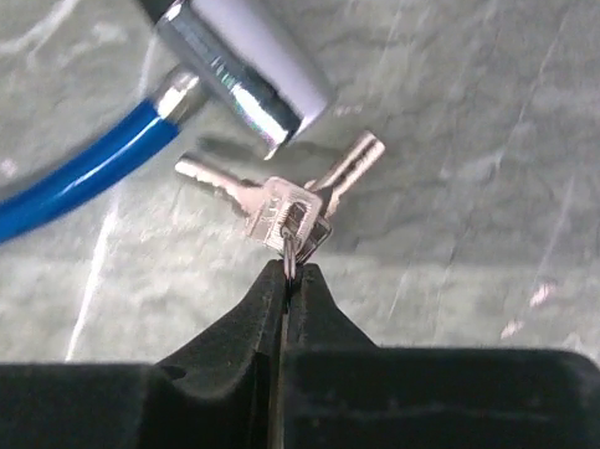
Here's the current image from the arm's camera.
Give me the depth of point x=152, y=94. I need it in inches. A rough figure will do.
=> 6in
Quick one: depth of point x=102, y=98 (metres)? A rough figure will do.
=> 0.15m
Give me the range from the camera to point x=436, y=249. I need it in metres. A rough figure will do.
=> 0.16m
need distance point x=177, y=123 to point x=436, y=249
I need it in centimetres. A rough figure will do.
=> 8cm
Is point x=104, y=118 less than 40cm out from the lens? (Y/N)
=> Y
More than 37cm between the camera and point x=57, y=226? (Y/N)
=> N
